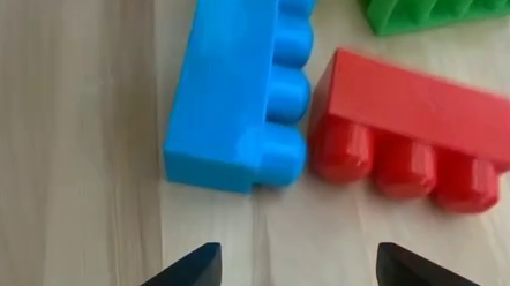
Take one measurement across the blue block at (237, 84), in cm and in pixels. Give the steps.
Physical size ~ 5.8 cm
Endpoints: (179, 80), (309, 90)
Apparent size = sqrt((309 - 179)**2 + (90 - 80)**2) = 130 px
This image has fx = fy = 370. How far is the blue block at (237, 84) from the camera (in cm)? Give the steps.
Distance from the camera = focal length * physical size / apparent size = 370 * 5.8 / 130 = 16.5 cm
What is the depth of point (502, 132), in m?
0.180
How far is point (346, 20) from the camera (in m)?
0.230
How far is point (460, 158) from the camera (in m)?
0.175
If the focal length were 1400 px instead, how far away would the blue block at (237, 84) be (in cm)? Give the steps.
Distance from the camera = focal length * physical size / apparent size = 1400 * 5.8 / 130 = 62.5 cm
